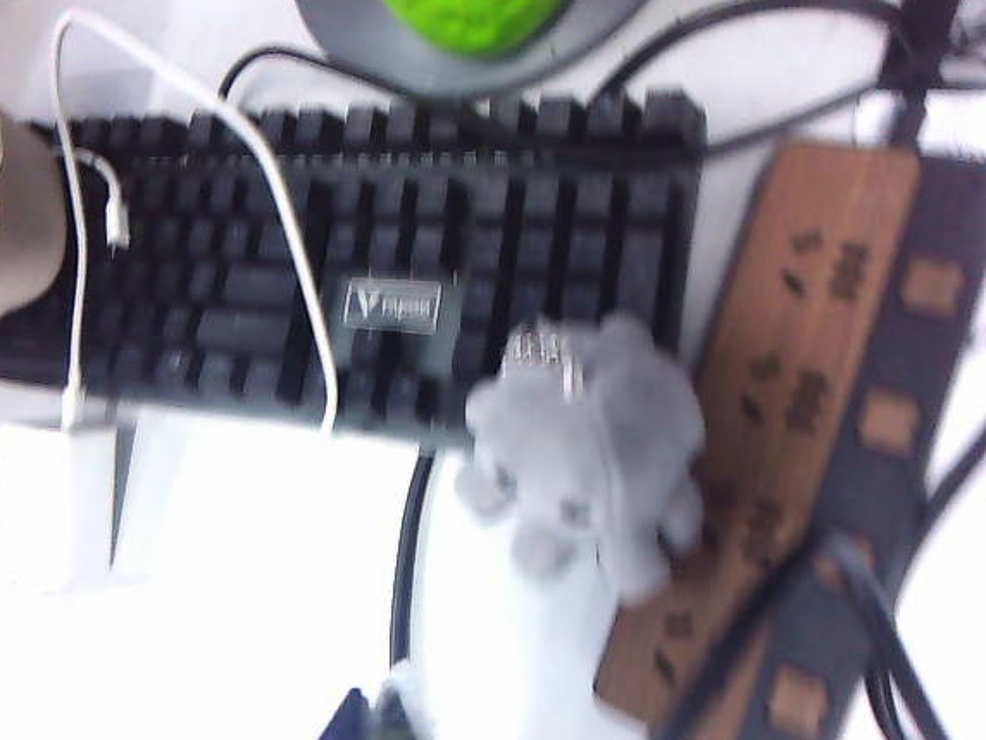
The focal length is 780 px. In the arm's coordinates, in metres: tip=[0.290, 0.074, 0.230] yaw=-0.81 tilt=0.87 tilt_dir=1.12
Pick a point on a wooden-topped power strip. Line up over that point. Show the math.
Wooden-topped power strip: at (797, 445)
Where the gripper would land: (632, 634)
Gap right in the picture ≈ 0.052 m
Gap up in the picture ≈ 0.057 m
Picture right, in the arm's axes = (cos(yaw), sin(yaw)) = (cos(-0.81), sin(-0.81)) = (0.689, -0.724)
Picture up, in the arm's axes = (-sin(yaw), cos(yaw)) = (0.724, 0.689)
Move = gap right * picture right + gap up * picture up = 0.052 * (0.689, -0.724) + 0.057 * (0.724, 0.689) = (0.077, 0.002) m
New position = tip + move = (0.290, 0.074) + (0.077, 0.002) = (0.367, 0.076) m
Length of the move = sqrt(0.077^2 + 0.002^2) = 0.077 m
Already lined up (within 0.02 m)? 0.077 >= 0.02, so no
